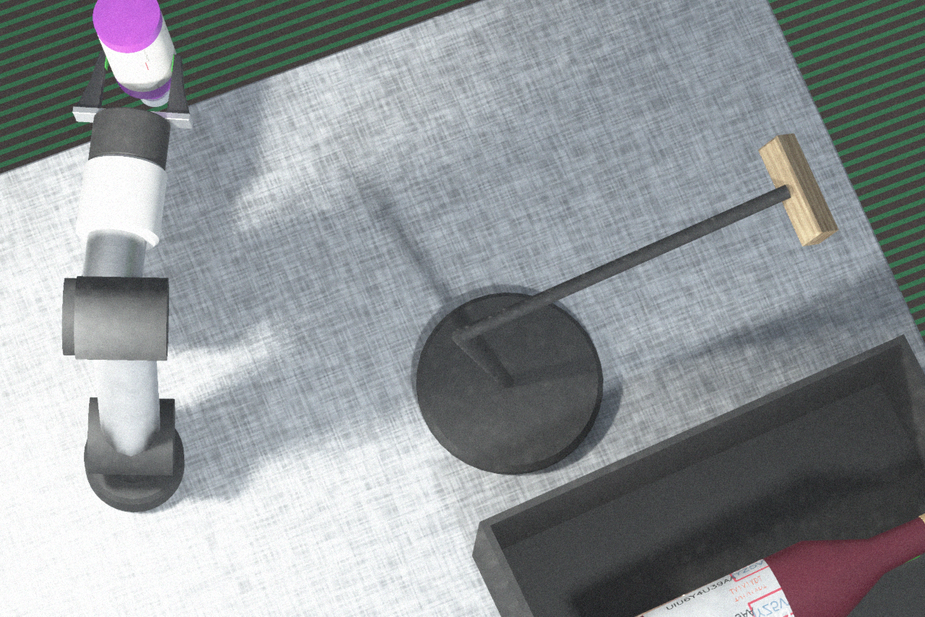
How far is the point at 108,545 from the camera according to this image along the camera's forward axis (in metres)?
3.31

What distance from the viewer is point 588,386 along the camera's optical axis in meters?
3.35

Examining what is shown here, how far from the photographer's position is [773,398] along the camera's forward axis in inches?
127.99

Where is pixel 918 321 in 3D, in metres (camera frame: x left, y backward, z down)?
(-0.501, -4.223, 0.014)

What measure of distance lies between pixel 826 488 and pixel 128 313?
70.9 cm

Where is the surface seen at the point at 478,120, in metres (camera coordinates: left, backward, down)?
(-0.015, -3.440, -0.169)

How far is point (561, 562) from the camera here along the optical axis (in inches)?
130.69

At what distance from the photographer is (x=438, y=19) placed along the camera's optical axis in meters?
3.47

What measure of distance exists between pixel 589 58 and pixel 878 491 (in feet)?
1.55

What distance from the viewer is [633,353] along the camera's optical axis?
3.38 meters

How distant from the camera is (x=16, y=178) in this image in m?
3.40

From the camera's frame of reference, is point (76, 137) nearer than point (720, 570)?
No

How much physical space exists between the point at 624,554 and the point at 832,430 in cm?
21.6

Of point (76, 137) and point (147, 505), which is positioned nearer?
point (147, 505)

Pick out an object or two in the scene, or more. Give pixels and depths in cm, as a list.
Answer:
- bottle (136,47): 321.2 cm

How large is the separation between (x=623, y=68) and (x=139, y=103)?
937 mm

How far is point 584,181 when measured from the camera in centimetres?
342.7

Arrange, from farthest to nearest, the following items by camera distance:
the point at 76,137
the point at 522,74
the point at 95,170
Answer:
the point at 76,137 → the point at 522,74 → the point at 95,170
